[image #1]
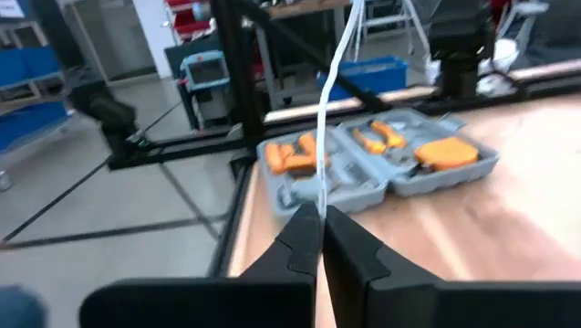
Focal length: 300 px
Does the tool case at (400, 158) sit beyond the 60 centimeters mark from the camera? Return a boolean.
false

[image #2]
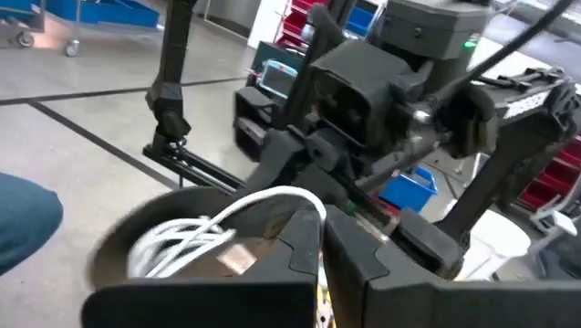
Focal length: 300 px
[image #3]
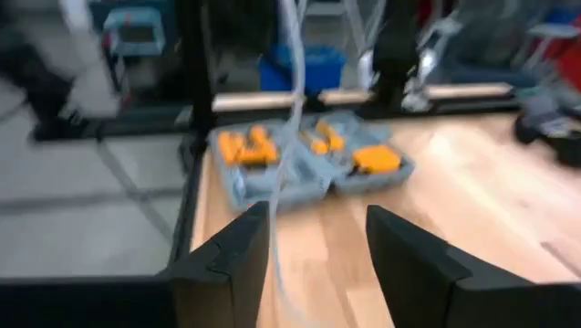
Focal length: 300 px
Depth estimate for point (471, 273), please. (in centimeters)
6

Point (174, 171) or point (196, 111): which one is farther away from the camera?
point (174, 171)

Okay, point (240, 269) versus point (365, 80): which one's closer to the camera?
point (240, 269)

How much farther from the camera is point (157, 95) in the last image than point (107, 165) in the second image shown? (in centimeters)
60

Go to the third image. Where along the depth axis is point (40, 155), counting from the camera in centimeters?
186

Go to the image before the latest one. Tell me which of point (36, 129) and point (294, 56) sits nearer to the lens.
point (36, 129)

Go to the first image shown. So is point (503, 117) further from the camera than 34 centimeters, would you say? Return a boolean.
true

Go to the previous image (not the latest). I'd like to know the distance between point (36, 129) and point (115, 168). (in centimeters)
53

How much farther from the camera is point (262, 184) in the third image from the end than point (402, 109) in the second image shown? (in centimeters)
24

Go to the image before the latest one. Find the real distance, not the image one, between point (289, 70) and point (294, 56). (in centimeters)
12

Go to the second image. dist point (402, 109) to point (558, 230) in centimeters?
226

